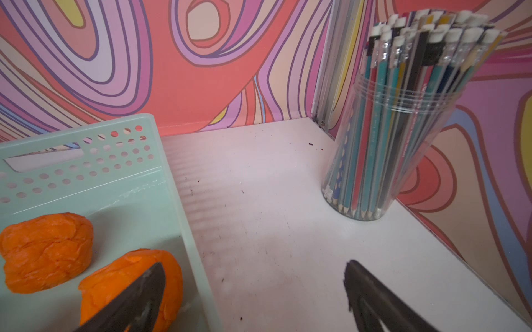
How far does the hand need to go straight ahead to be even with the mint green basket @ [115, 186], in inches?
Approximately 6.5 in.
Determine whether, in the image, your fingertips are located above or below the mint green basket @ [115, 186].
In the image, the fingertips are below the mint green basket @ [115, 186].
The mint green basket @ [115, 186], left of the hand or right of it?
left
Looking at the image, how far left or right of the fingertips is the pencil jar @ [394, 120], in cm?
Best guess: 11.6 cm right.
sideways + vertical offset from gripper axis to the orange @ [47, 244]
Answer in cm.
It's 17.7 cm left and 3.8 cm down.
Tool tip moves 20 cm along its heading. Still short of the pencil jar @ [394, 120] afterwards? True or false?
false
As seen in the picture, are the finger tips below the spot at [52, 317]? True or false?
False.
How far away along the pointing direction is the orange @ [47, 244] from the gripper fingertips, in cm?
Close to 4.8 cm.
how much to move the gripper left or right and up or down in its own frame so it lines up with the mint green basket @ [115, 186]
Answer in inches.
It's 8.1 in left and 2.3 in down.
